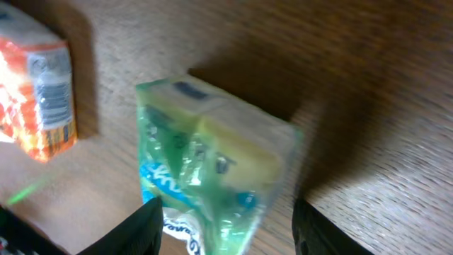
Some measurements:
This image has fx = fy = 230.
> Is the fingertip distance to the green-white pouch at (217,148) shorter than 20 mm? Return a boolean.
false
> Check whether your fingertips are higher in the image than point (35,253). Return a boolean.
true
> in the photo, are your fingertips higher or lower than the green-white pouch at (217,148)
lower
